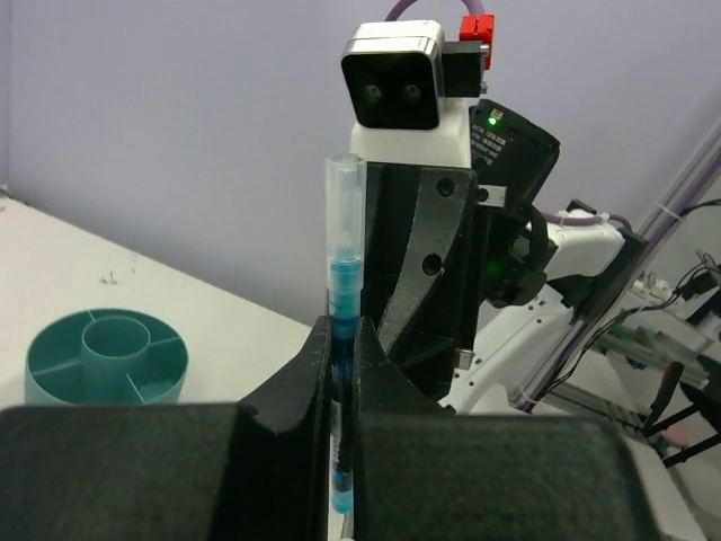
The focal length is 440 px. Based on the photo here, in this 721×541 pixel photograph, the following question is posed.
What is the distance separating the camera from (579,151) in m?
0.65

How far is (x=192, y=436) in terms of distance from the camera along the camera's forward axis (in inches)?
1.27

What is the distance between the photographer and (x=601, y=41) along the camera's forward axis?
0.58 m

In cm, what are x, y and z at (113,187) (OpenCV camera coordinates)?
(-45.3, -15.4, 77.6)

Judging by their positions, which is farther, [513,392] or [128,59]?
[513,392]

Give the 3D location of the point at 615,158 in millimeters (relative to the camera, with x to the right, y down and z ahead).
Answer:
(369, -172, 647)

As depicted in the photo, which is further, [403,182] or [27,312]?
[27,312]

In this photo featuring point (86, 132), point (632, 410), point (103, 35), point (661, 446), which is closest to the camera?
point (103, 35)

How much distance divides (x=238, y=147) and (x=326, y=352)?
677 millimetres

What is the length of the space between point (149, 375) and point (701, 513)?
2.56 metres

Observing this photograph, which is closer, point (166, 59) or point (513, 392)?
point (166, 59)

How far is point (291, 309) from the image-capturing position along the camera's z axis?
0.84 metres

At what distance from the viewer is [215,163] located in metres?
0.73

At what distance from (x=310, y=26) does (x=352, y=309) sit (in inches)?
24.52

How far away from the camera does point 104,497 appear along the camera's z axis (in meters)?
0.03

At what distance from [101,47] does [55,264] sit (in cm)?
34.4

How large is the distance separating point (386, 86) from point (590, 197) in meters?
0.59

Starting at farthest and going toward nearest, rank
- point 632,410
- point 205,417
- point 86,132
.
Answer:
1. point 632,410
2. point 86,132
3. point 205,417

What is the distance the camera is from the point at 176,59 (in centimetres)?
67.2

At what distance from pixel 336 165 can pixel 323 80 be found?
0.61 metres

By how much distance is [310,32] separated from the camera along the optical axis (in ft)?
2.07

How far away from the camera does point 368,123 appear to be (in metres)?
0.21

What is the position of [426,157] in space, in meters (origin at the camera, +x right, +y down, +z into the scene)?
(0.027, -0.054, 0.204)
